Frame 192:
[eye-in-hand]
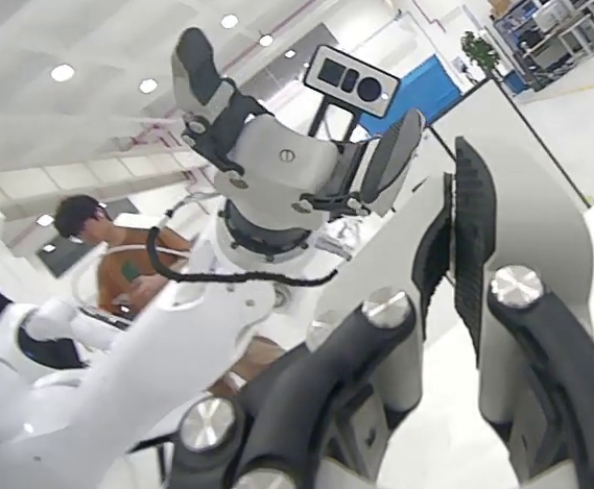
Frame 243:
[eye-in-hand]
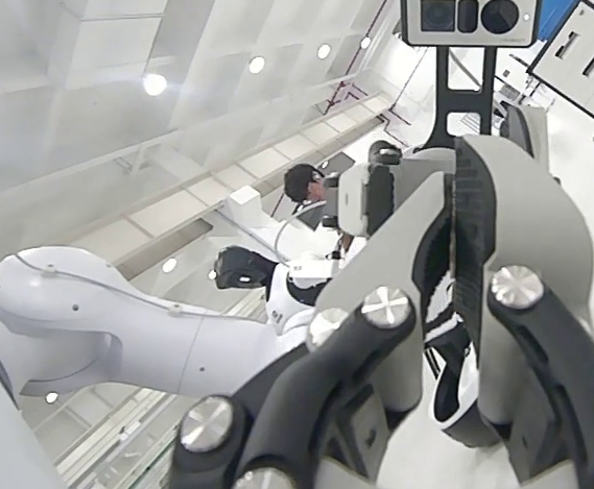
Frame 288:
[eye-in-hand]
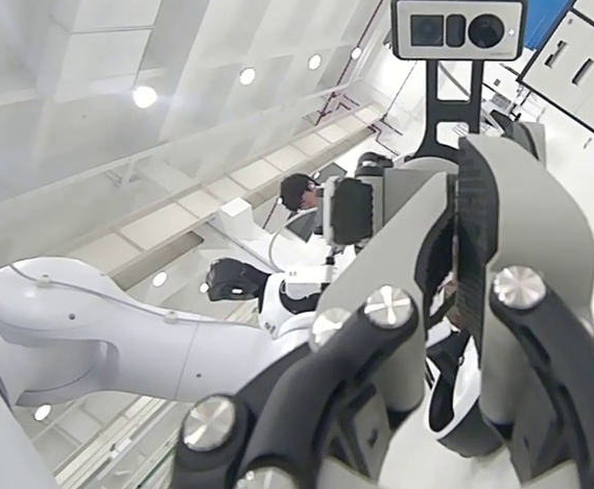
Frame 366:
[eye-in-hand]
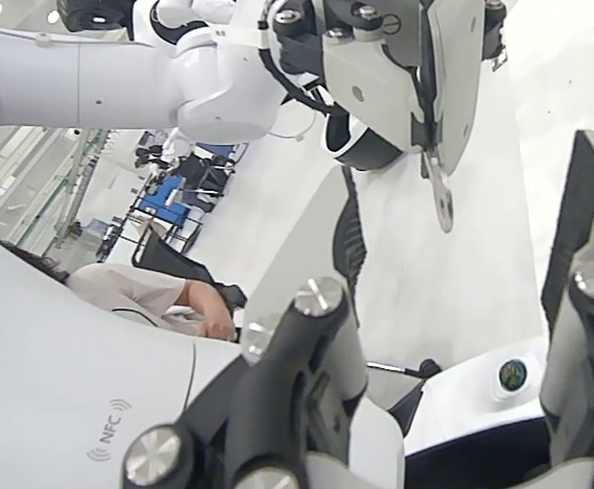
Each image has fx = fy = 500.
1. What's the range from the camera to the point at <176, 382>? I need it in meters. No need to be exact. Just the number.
0.4
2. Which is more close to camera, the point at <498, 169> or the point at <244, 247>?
point at <498, 169>
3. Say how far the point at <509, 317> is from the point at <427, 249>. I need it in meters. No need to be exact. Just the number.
0.7
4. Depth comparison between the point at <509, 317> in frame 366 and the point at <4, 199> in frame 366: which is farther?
point at <4, 199> in frame 366
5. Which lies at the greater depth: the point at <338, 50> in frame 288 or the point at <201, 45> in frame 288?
point at <338, 50> in frame 288
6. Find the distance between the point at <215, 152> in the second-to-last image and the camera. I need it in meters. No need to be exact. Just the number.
6.4
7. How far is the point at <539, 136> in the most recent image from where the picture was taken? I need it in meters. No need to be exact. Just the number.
0.4
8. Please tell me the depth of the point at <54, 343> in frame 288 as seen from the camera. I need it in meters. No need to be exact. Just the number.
0.6
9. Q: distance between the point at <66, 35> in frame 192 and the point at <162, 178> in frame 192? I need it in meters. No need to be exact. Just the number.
2.3
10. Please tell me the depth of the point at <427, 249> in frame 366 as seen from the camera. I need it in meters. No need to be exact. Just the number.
2.2
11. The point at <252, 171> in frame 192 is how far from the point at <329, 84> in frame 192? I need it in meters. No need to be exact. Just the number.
0.1
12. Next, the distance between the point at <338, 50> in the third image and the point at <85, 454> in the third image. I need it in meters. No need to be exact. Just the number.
5.6
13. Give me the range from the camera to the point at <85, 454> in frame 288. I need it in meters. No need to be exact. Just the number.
6.0
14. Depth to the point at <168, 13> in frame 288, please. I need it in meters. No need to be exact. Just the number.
4.7
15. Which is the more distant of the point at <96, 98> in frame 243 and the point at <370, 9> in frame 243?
point at <370, 9> in frame 243
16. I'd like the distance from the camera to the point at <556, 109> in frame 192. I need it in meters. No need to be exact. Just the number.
5.1
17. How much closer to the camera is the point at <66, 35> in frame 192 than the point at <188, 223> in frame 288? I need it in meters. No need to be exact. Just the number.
1.1
